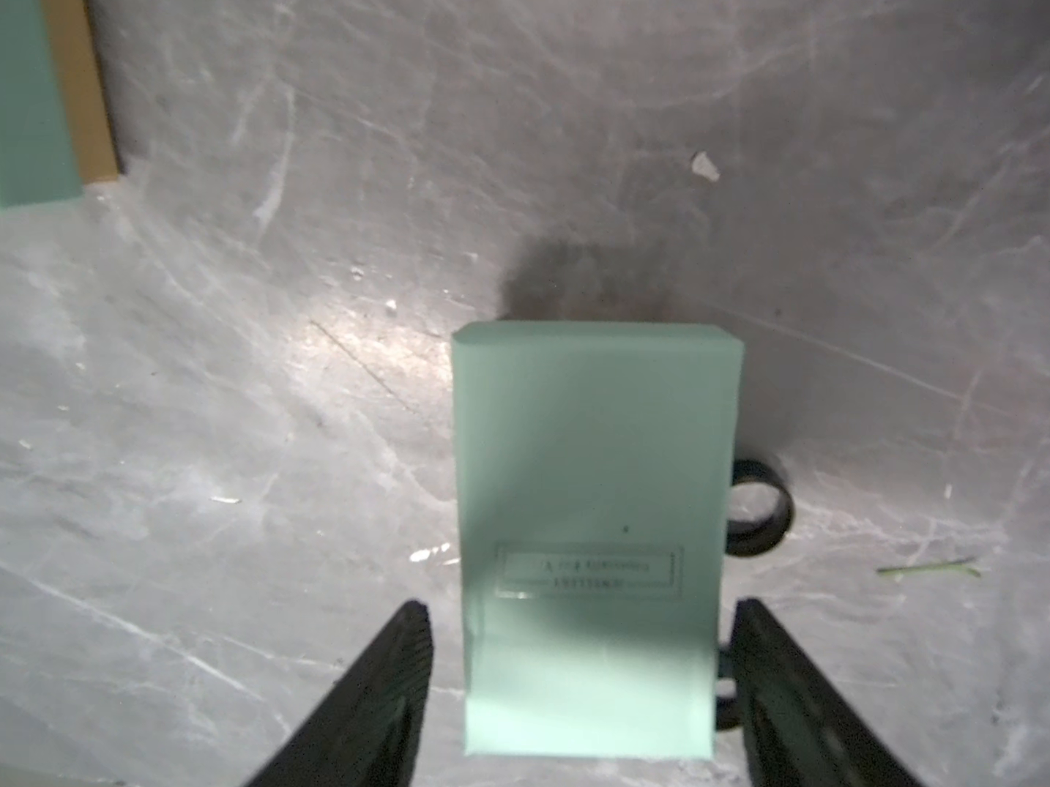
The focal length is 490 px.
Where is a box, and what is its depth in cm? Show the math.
Position in the image: (592, 451)
Edge pixels: (459, 537), (724, 542)
Apparent size = sqrt((724 - 459)^2 + (542 - 537)^2) = 265 px
Physical size: about 4.8 cm
Distance from the camera = focal length * physical size / apparent size = 490 * 4.8 / 265 = 8.9 cm
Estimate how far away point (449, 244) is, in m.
0.105
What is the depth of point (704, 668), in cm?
9.3
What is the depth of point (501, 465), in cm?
8.7
